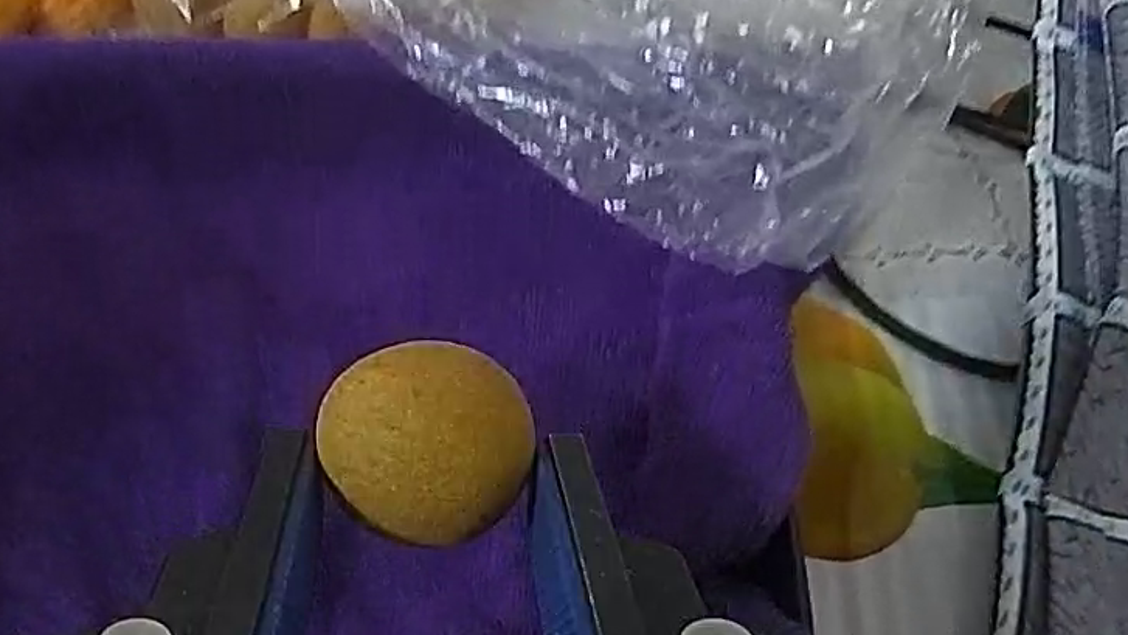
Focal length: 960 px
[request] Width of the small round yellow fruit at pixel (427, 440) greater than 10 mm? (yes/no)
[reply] Yes
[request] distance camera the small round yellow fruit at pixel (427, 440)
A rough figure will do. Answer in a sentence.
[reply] The distance between the lens and the small round yellow fruit at pixel (427, 440) is 0.11 m.
